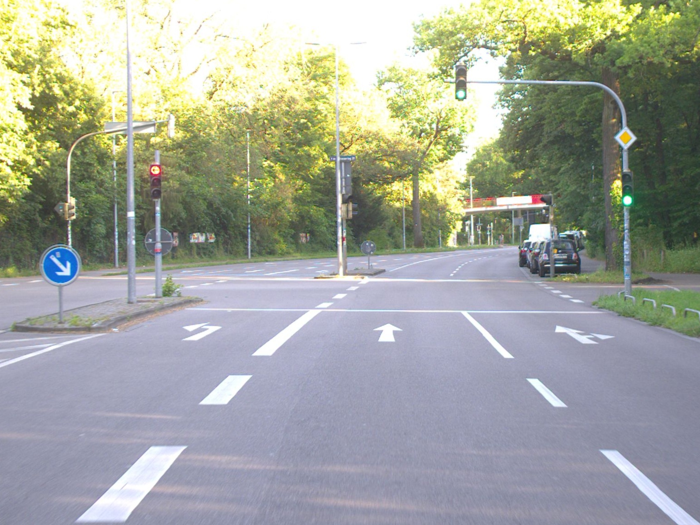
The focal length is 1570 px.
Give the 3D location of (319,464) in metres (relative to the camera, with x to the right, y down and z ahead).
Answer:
(-0.21, 1.38, 10.84)

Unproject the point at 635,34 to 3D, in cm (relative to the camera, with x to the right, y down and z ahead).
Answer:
(958, -760, 5269)

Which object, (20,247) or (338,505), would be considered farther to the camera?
(20,247)

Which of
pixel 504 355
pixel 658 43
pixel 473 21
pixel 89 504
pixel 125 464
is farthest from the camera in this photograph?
pixel 473 21

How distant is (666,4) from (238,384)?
143 ft

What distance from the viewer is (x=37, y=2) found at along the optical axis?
183ft

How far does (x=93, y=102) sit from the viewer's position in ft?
214

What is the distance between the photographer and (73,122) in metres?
67.3

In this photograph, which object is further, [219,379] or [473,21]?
[473,21]

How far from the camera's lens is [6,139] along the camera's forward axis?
55.3 meters

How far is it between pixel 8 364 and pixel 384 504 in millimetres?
10398

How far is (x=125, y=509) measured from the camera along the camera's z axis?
29.4 ft

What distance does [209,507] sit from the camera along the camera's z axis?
29.8 feet

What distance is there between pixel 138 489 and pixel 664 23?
142ft

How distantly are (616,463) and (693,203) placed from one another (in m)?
59.5

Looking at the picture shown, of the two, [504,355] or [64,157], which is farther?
[64,157]

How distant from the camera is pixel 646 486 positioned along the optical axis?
9.89 meters

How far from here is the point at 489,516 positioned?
8.78 meters

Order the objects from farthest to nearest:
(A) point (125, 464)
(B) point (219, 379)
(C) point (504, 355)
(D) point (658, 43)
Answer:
(D) point (658, 43)
(C) point (504, 355)
(B) point (219, 379)
(A) point (125, 464)

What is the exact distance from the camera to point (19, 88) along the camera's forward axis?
57.1 m

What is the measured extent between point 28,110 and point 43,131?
394 inches

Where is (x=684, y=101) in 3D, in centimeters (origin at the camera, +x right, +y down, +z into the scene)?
(1419, -679, 6662)

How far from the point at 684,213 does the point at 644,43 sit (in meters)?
18.3
